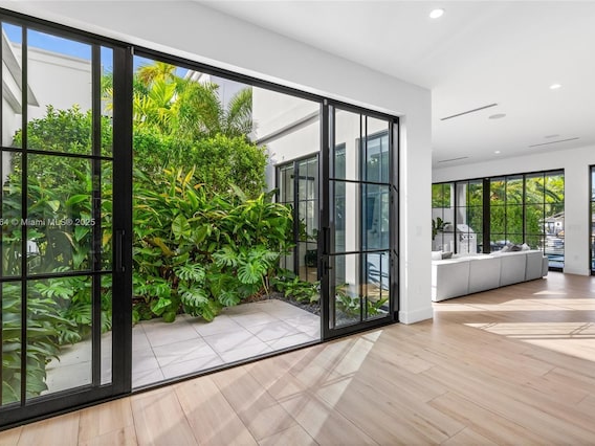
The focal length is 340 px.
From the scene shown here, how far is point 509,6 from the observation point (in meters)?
2.50

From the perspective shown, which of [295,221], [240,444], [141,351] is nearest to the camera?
[240,444]

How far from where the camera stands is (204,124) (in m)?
6.49

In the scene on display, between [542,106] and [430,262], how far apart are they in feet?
9.46

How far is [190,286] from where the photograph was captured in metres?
4.21

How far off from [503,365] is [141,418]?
277cm

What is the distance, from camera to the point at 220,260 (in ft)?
14.3

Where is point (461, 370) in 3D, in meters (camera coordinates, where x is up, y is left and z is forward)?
(-1.19, -1.33, 2.72)

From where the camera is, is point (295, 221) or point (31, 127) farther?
point (295, 221)

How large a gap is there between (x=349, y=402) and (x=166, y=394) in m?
1.27

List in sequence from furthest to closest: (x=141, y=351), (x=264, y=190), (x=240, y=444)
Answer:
1. (x=264, y=190)
2. (x=141, y=351)
3. (x=240, y=444)

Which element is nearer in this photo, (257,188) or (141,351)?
(141,351)

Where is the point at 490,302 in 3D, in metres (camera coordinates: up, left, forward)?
(-1.18, -2.87, 5.01)

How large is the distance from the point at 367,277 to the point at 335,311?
21.5 inches

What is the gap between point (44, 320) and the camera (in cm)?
207

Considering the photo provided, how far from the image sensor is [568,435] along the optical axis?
189 cm

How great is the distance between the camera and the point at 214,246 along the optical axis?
14.8 ft

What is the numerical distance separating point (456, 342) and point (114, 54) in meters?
3.79

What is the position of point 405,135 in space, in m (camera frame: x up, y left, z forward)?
(1.00, -1.24, 3.86)

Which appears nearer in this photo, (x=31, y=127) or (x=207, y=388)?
(x=31, y=127)

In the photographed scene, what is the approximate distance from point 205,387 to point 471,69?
391cm

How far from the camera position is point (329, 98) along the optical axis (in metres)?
3.33

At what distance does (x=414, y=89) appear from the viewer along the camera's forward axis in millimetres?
3911
